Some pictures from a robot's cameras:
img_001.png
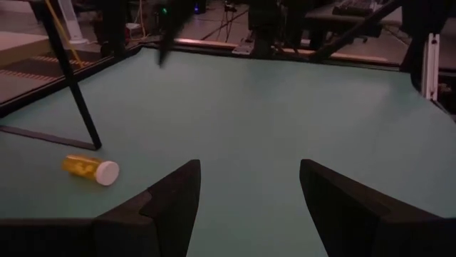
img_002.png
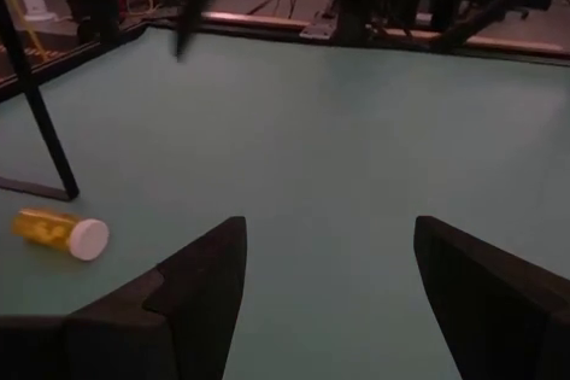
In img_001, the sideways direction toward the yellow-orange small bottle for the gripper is left.
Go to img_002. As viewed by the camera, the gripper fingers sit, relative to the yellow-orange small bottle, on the right.
